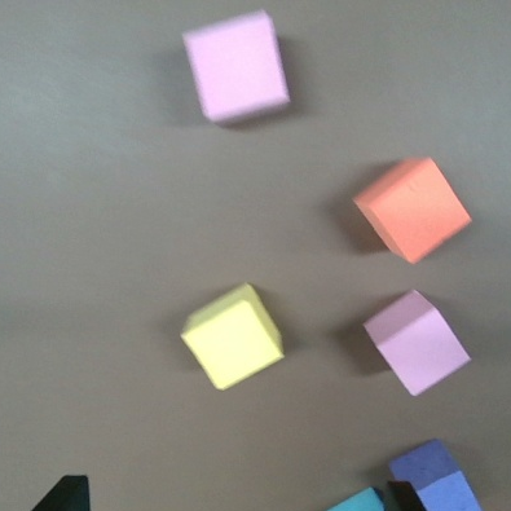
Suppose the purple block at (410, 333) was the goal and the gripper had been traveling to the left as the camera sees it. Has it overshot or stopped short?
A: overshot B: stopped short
A: overshot

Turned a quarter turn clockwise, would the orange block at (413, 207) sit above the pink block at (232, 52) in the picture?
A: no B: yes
A: no

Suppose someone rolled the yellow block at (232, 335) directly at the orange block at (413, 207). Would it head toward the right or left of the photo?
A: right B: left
A: right

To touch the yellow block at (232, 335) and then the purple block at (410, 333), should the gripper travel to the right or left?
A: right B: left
A: right

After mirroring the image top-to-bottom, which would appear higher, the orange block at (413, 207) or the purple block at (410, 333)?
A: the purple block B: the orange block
A: the purple block

